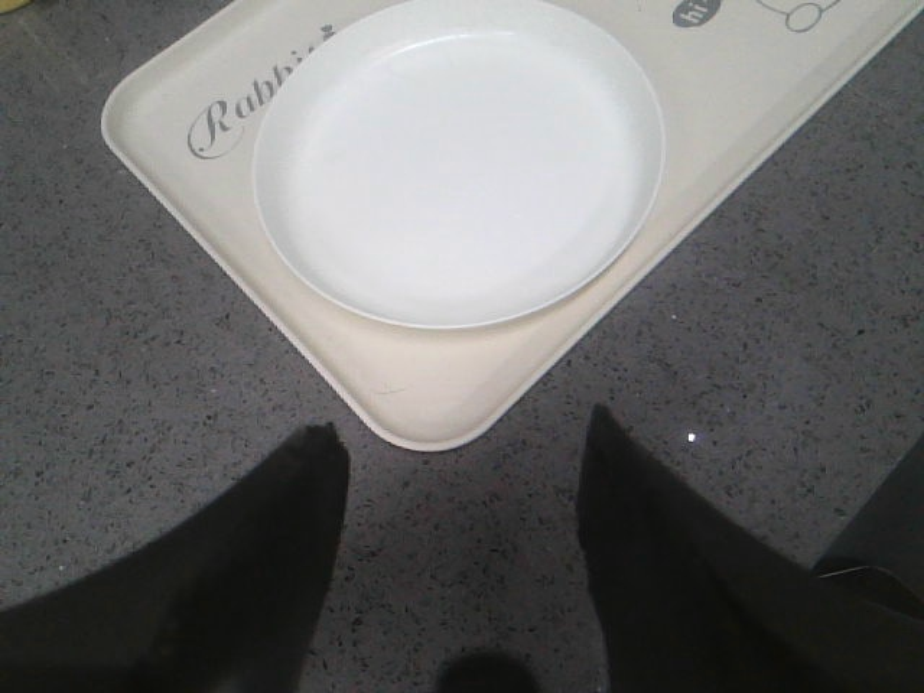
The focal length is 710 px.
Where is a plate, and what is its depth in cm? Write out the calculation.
Pixel: (459, 159)
Edge pixels: (253, 164), (663, 164)
Size in the image = 663 - 253 = 410 px
Actual size ~ 18.5 cm
Distance from the camera = focal length * actual size / size in the image = 710 * 18.5 / 410 = 32.0 cm
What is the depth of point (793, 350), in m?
0.282
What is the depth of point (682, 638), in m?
0.081
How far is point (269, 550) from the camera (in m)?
0.088
